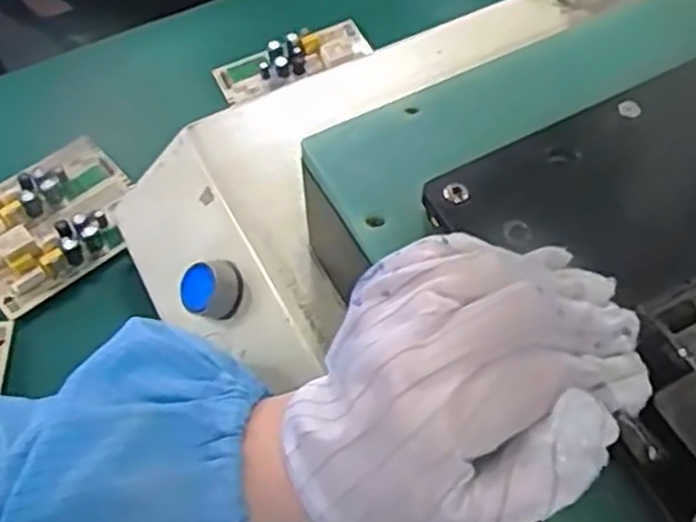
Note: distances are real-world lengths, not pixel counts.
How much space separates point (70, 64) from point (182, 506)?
40.1cm

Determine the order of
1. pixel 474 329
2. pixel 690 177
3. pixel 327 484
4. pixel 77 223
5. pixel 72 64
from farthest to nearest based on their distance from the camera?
1. pixel 72 64
2. pixel 77 223
3. pixel 690 177
4. pixel 327 484
5. pixel 474 329

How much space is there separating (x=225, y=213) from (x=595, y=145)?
19.3cm

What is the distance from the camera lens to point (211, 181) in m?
0.428

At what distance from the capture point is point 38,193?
503 mm

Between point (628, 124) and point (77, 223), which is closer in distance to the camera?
point (628, 124)

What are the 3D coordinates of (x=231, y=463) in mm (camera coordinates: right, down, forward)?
(-44, 76, 301)

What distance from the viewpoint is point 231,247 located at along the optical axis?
411 millimetres

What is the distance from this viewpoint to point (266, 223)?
411 millimetres

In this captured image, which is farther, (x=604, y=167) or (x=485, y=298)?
(x=604, y=167)

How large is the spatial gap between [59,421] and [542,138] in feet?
0.695

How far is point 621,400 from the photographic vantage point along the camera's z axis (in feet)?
0.804

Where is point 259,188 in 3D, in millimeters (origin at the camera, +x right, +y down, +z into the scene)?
(-47, -38, 424)

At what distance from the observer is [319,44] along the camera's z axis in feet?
1.870

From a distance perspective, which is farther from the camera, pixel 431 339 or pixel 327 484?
pixel 327 484

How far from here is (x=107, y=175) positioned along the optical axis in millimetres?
528

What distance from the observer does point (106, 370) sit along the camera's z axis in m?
0.321

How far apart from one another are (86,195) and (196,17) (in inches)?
6.85

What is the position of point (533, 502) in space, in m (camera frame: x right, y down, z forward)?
(0.054, 0.071, 0.237)

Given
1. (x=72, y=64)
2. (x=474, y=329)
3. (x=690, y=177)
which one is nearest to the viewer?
(x=474, y=329)

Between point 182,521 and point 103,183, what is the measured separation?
28.6 cm

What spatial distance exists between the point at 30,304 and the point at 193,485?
228 millimetres

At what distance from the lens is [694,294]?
28.2 cm
